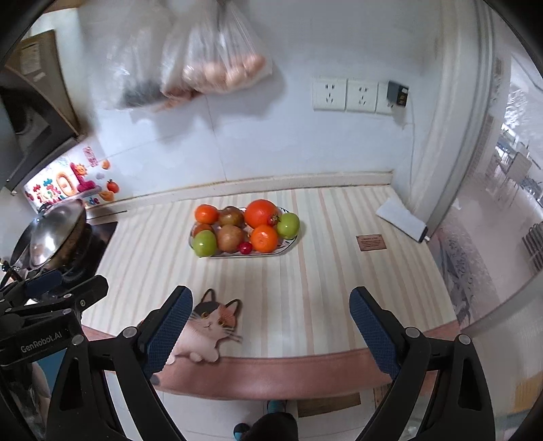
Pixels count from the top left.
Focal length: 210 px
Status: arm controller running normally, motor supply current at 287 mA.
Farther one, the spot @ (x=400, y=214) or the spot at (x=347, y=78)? spot @ (x=400, y=214)
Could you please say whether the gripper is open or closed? The gripper is open
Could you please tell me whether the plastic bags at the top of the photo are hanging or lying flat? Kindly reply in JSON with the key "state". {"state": "hanging"}
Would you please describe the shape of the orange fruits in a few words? Round, like a ball
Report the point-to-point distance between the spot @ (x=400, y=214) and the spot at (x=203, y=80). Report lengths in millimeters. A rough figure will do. 613
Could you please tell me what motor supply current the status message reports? The reported motor supply current is 287 mA.
